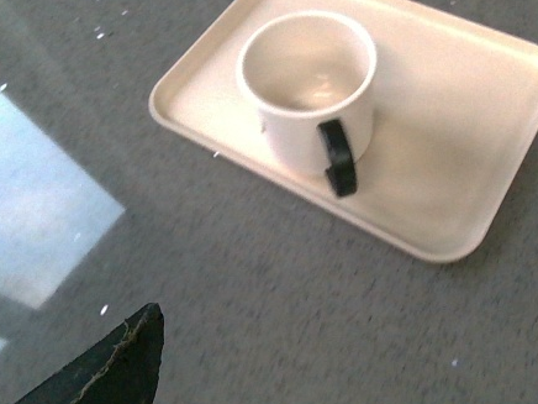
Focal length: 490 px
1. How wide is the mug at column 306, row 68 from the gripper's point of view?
3.1 in
